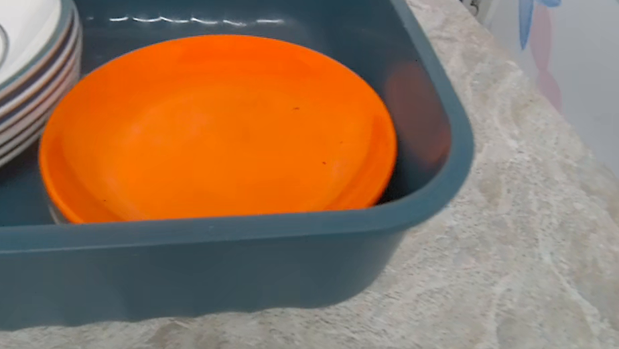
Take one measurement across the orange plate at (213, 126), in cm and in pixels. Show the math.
Actual size ≈ 15.3 cm
Edge pixels: (44, 134), (389, 117)
Size in pixels = √((389 - 44)² + (134 - 117)²) = 345 px
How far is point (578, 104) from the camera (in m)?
0.342
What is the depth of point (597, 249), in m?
0.230
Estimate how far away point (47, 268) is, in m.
0.123
